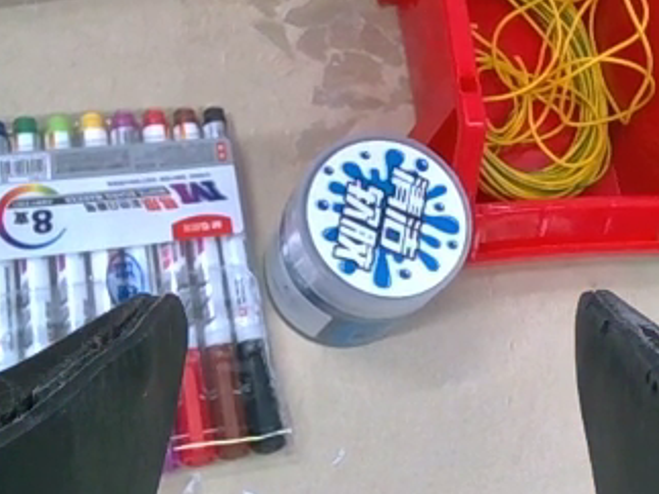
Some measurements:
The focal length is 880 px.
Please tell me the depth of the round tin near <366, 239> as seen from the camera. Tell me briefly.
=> 30.3 centimeters or so.
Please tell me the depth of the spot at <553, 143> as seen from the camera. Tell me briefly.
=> 40.7 centimeters or so.
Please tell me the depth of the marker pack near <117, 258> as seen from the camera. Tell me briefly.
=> 34.0 centimeters or so.
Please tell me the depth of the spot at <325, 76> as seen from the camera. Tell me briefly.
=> 39.9 centimeters or so.
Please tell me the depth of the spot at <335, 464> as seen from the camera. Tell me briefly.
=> 34.7 centimeters or so.
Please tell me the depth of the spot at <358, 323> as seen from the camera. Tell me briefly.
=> 32.3 centimeters or so.
